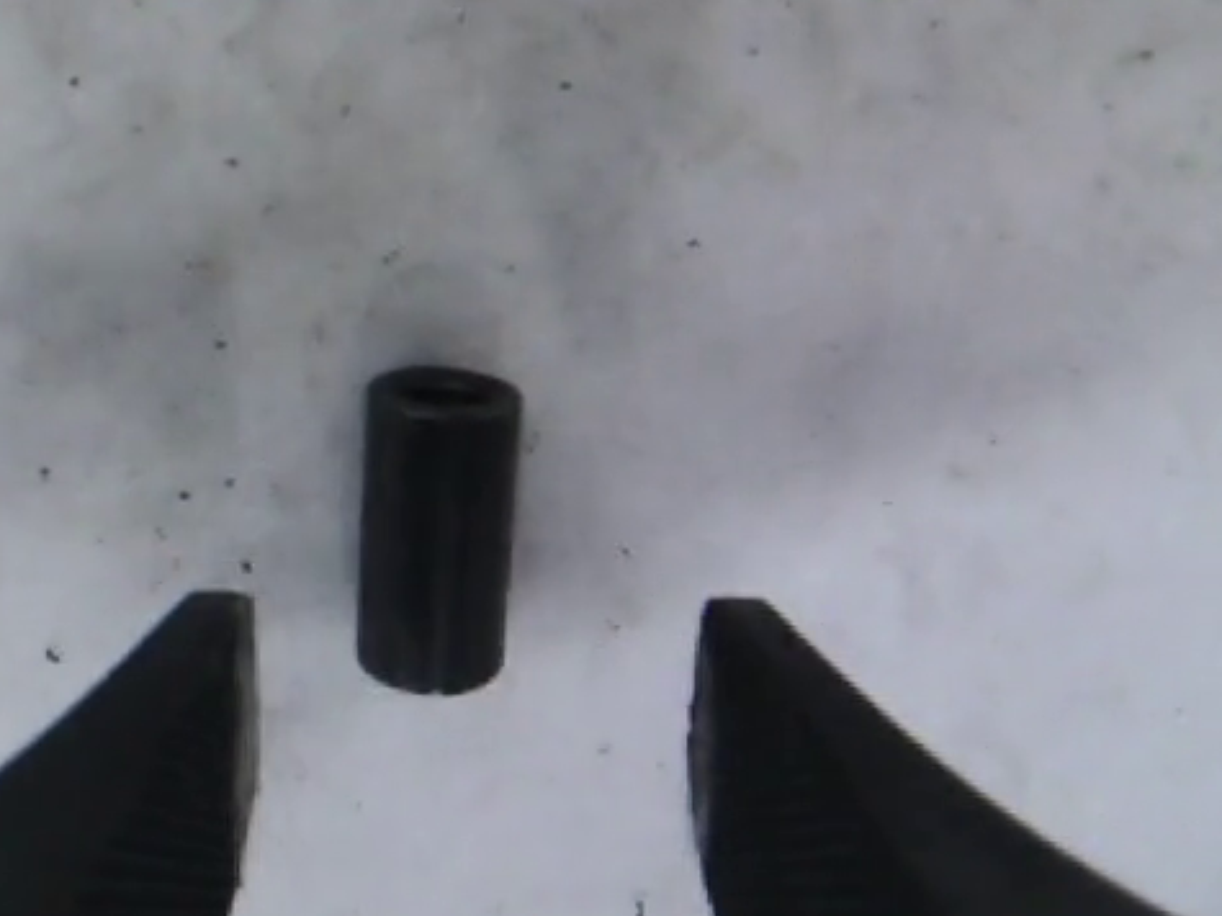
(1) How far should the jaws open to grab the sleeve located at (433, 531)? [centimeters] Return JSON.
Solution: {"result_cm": 1.8}
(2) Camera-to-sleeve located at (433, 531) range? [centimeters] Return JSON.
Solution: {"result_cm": 14.2}
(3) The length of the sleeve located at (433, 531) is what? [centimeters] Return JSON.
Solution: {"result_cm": 3.8}
